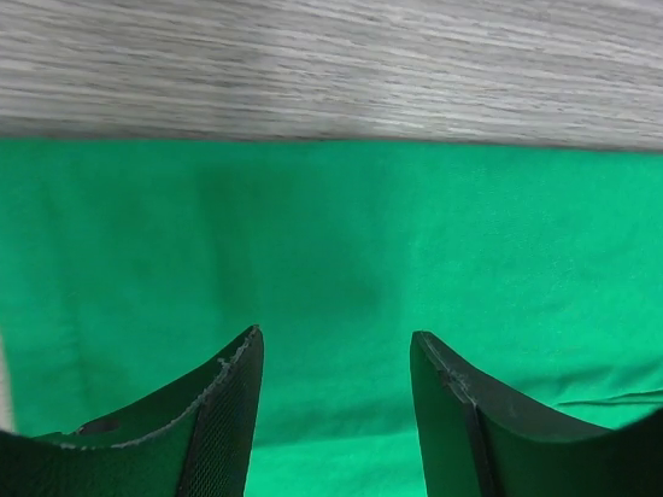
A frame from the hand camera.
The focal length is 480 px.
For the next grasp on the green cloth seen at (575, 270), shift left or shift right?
It's right for the green cloth seen at (575, 270).
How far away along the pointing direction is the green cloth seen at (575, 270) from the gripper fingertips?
Approx. 0.041 m.
